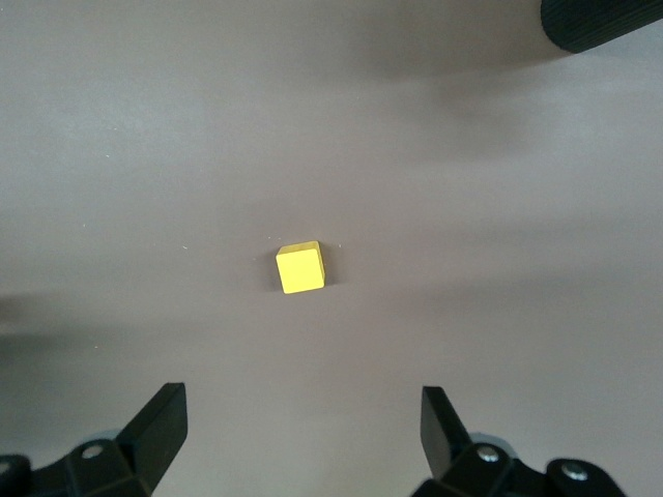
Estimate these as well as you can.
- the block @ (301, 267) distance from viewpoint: 475mm.
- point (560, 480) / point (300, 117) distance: 454mm.
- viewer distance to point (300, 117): 483mm.
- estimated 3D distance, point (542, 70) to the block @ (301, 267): 371mm.
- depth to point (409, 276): 531mm.
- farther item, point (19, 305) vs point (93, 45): Point (19, 305).
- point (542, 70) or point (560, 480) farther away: Point (542, 70).
